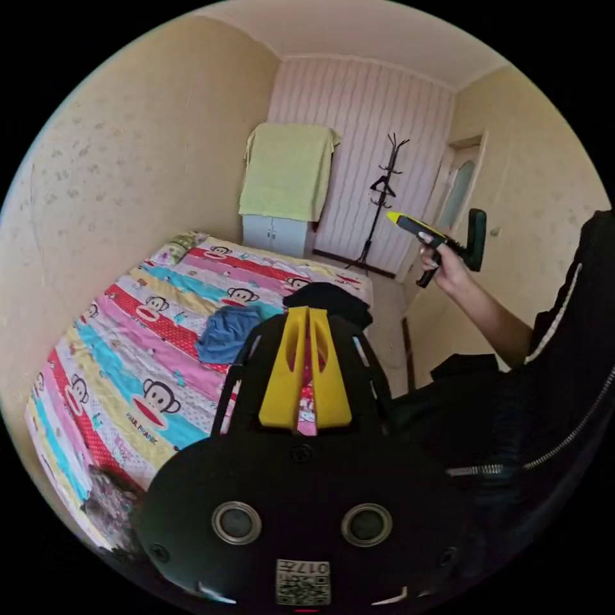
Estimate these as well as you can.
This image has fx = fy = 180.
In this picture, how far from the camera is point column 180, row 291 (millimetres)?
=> I'd say 888 mm.
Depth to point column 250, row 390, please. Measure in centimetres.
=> Point column 250, row 390 sits about 7.0 cm away.
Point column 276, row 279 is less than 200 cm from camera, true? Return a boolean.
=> true
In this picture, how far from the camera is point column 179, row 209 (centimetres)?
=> I'd say 111.9 cm.
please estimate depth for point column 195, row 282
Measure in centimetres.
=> It's 96.8 cm away.
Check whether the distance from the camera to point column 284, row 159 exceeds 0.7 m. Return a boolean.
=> true
